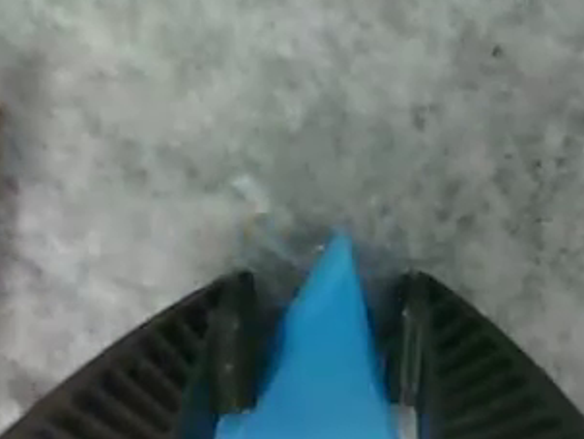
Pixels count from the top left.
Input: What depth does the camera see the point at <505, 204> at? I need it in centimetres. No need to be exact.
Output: 12
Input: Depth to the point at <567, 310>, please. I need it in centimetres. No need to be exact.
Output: 12
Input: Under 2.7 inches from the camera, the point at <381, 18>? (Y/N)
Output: N.
